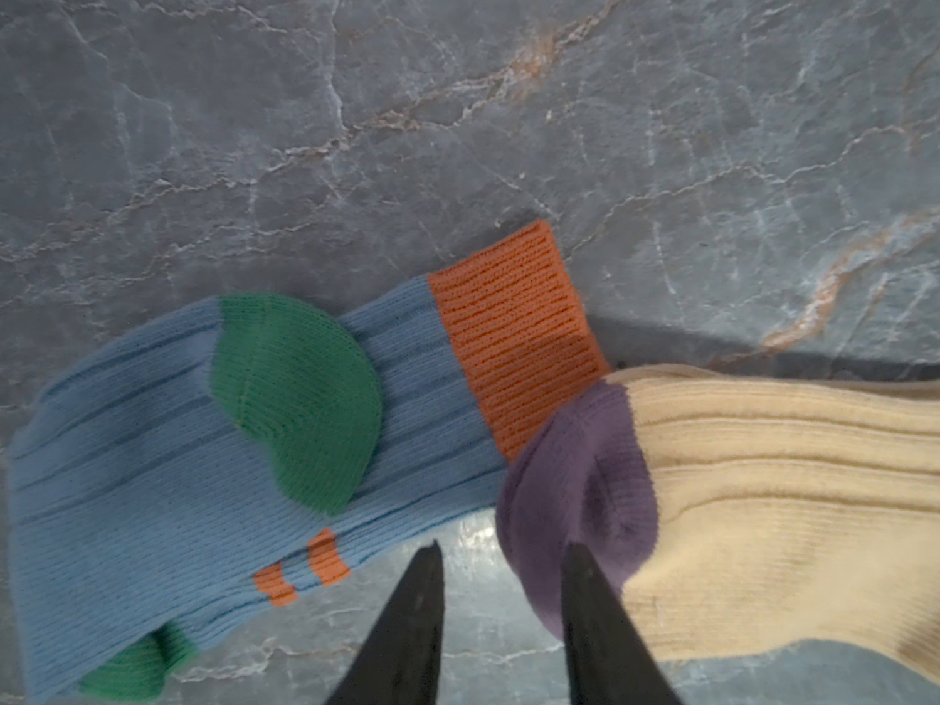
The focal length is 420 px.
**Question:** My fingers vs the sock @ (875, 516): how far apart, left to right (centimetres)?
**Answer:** 11.2 cm to the right

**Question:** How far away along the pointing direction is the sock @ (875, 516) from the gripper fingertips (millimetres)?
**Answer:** 25 mm

